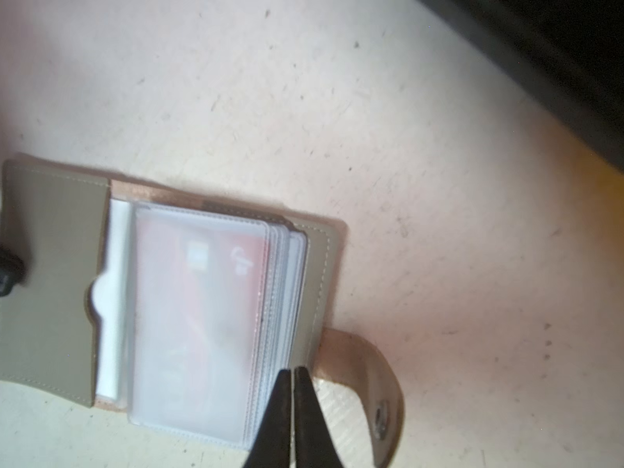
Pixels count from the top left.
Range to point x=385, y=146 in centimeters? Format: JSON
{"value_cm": 9.9}
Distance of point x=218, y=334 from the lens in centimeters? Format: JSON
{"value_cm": 10.6}
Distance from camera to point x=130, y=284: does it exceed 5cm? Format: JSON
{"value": true}
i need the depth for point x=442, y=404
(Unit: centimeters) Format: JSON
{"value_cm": 11.2}
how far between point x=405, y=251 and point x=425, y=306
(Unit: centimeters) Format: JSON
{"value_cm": 2.3}
